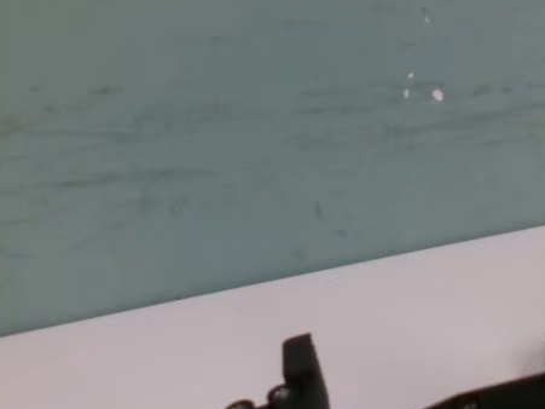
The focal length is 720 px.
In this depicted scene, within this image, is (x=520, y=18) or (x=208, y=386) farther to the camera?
(x=520, y=18)

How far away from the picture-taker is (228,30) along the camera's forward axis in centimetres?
51.1

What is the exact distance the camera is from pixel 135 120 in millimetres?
513

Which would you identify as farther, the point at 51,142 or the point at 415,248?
the point at 415,248

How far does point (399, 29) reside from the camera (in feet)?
1.771

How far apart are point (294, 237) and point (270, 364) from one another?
14.4 cm

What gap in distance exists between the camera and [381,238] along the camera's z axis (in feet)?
1.905

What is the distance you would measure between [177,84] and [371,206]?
17.9 cm

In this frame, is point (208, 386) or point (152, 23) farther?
point (152, 23)

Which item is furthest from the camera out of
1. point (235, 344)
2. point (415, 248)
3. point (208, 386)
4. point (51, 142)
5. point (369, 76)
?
point (415, 248)

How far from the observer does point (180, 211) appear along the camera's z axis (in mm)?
537

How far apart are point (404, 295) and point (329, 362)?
101 millimetres

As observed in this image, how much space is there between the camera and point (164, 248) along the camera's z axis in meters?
0.542

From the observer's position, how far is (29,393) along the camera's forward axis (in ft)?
1.455

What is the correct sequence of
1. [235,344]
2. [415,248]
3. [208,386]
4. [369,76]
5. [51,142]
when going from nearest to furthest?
1. [208,386]
2. [235,344]
3. [51,142]
4. [369,76]
5. [415,248]

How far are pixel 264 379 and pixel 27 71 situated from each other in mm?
255

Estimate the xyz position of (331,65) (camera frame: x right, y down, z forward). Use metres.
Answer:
(0.044, -0.103, 0.535)

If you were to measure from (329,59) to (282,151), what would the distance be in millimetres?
76

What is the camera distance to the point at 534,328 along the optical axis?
443 mm

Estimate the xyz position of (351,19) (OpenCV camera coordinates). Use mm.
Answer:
(58, -135, 529)

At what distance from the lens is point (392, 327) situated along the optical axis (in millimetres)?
466

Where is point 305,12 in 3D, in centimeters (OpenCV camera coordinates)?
(2.4, -13.8, 52.0)

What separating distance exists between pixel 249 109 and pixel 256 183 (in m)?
0.056
